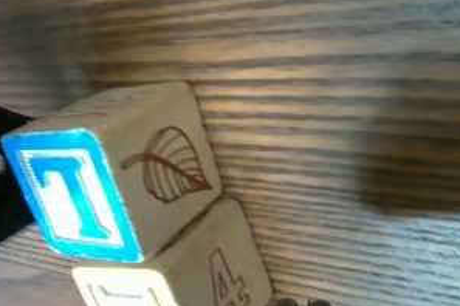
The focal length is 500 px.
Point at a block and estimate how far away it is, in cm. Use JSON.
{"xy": [110, 159], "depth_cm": 9.6}
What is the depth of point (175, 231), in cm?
10.9
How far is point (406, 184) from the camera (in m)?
0.104
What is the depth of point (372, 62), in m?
0.097
